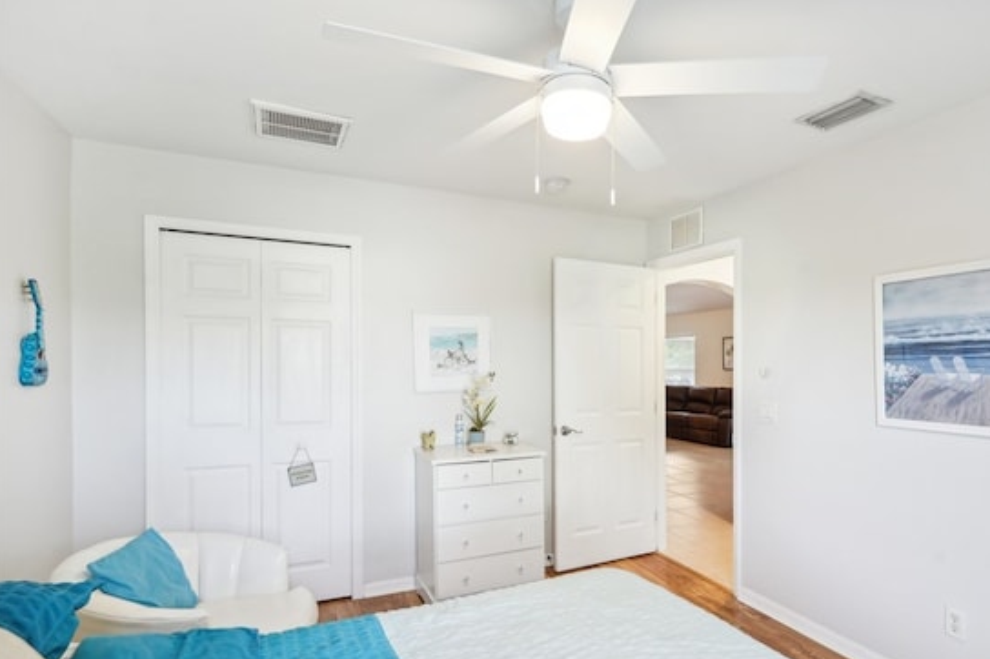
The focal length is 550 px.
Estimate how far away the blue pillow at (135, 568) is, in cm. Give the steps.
Edges: (87, 575), (188, 575)
True size: about 36.6 cm
Apparent size = 188 - 87 = 101 px
Distance = focal length * true size / apparent size = 550 * 36.6 / 101 = 199.3 cm
